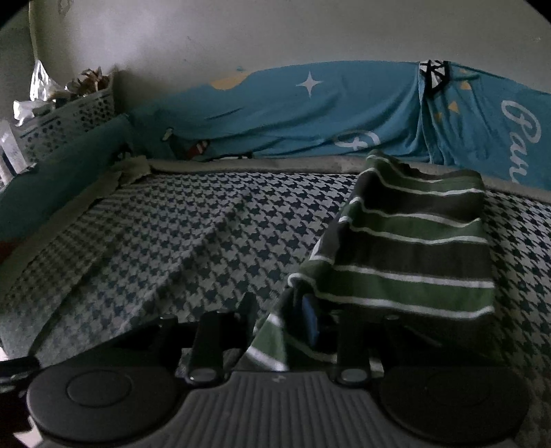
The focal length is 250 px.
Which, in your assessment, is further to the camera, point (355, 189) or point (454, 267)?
point (355, 189)

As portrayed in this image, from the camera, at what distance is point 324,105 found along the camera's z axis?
36.4 cm

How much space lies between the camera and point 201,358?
63mm

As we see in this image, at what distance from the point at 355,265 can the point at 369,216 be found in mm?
61

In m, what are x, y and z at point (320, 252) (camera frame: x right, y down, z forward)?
(0.035, 0.010, 0.209)

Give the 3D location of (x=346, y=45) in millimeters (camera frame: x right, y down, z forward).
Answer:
(126, -353, 358)

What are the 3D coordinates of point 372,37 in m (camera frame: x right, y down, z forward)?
(0.167, -0.359, 0.328)

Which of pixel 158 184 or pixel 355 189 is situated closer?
pixel 355 189

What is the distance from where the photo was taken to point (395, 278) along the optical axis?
18.5 centimetres

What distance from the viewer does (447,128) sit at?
0.29 meters

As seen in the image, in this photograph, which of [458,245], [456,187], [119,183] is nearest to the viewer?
[458,245]

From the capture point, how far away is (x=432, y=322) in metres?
0.15

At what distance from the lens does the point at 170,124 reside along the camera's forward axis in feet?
1.68

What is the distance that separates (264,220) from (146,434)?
0.28 m

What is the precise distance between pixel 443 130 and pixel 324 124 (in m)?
0.19

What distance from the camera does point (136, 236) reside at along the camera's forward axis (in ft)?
1.11

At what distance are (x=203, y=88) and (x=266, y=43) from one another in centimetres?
16.3

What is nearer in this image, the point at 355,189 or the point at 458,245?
the point at 458,245

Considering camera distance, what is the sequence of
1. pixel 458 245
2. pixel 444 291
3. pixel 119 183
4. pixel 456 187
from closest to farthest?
pixel 444 291 < pixel 458 245 < pixel 456 187 < pixel 119 183

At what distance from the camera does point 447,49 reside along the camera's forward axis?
0.913 ft

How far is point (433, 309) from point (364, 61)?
38.0cm

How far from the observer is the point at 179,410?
43 millimetres
